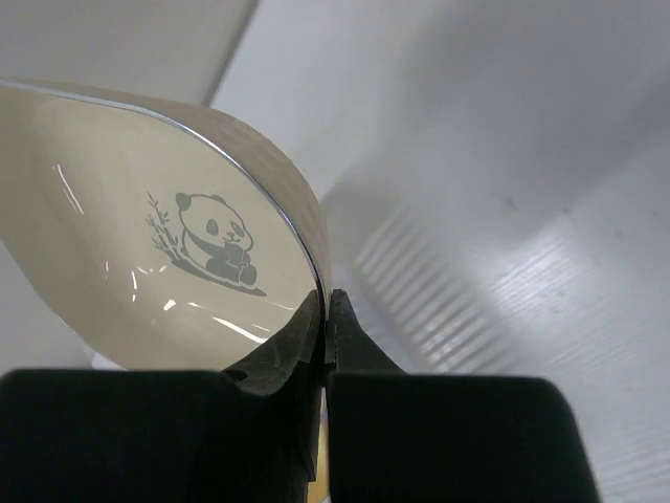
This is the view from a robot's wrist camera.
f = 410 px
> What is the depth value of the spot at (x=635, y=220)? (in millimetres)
About 238 millimeters.
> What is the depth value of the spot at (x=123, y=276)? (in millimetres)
About 200 millimeters.
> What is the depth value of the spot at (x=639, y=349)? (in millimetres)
About 247 millimeters.
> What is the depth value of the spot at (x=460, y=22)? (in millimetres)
About 275 millimeters.
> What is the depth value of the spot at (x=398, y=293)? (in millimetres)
About 345 millimeters.
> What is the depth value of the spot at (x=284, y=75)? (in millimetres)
About 379 millimeters.
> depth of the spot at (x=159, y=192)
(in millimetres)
Maybe 169 millimeters.
